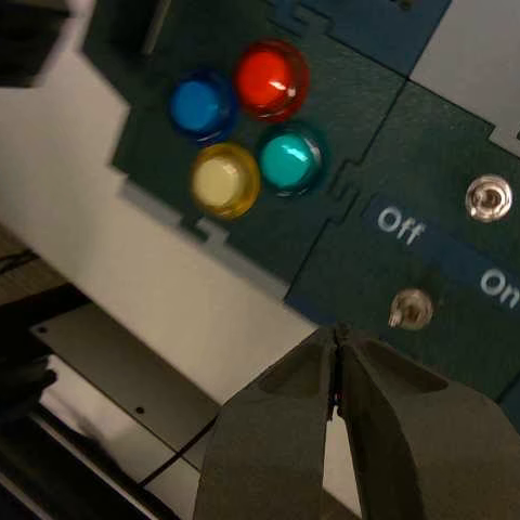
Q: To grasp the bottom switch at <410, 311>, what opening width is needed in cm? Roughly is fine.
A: About 2 cm.
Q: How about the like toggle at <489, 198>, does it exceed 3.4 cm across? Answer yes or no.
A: No.
